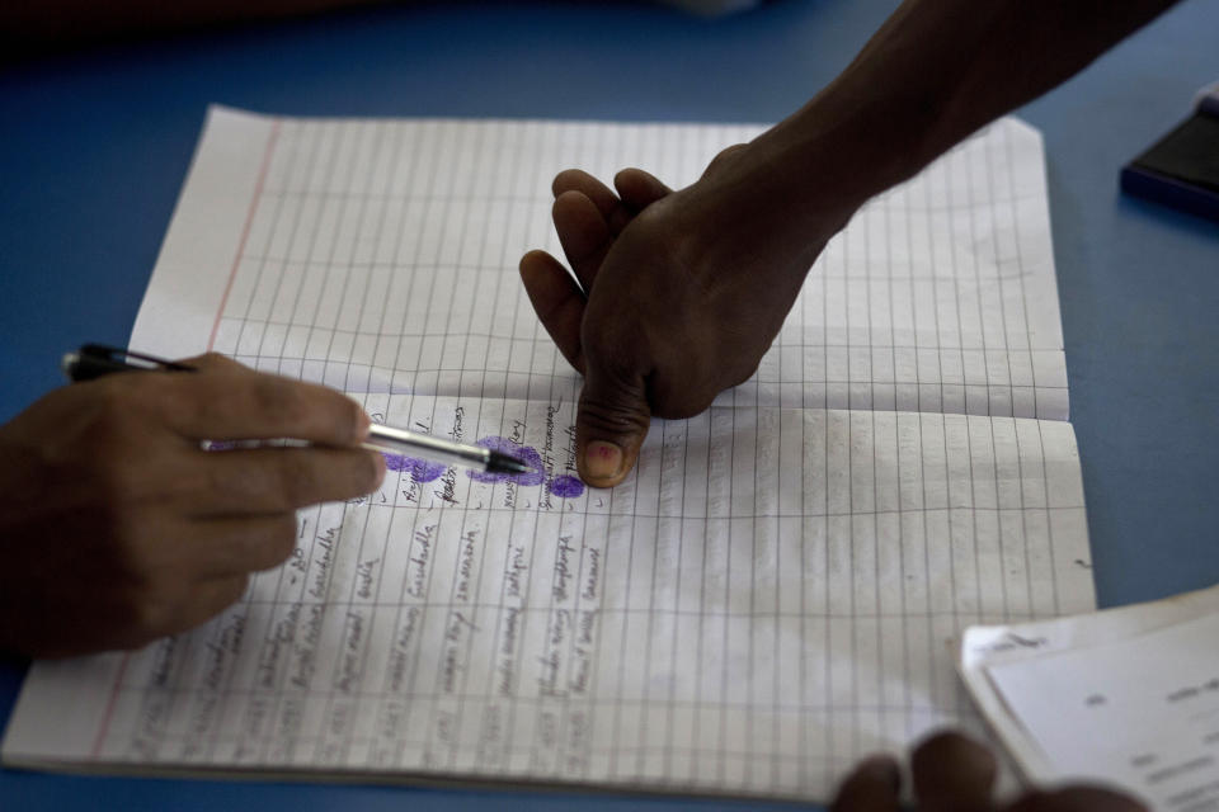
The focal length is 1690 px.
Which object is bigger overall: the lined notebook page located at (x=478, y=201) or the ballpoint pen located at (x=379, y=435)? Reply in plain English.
Comparing the lined notebook page located at (x=478, y=201) with the ballpoint pen located at (x=379, y=435) by longest dimension, the larger is the lined notebook page.
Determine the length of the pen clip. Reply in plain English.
In the real world, the longest dimension of the pen clip is about 3.6 cm.
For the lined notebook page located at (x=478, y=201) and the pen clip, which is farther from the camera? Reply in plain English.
Between the lined notebook page located at (x=478, y=201) and the pen clip, the greater distance from the camera belongs to the lined notebook page.
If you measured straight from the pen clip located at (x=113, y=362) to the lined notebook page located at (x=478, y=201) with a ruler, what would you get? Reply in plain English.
Measured in 3D, the distance from the pen clip located at (x=113, y=362) to the lined notebook page located at (x=478, y=201) is 18.9 cm.
